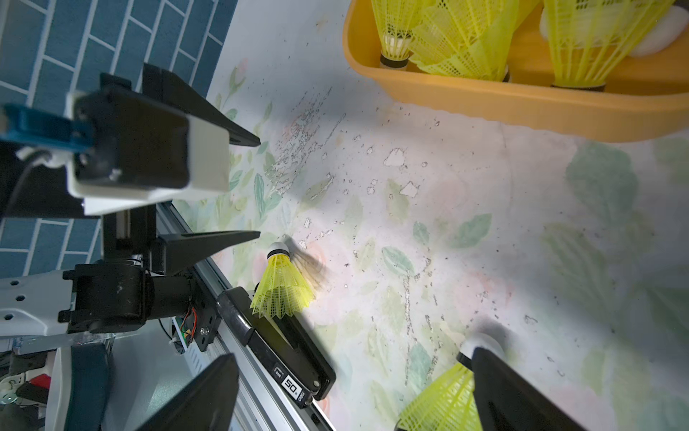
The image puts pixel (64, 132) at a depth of 3 inches.
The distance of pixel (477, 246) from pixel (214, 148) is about 7 inches.
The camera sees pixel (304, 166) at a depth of 12 inches.
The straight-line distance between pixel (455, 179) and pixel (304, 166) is 7 inches.
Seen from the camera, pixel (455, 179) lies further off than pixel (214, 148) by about 4 inches.
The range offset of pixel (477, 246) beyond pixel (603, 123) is 2 inches.
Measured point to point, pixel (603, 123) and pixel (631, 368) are 5 inches apart.
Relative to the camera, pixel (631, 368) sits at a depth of 5 inches.
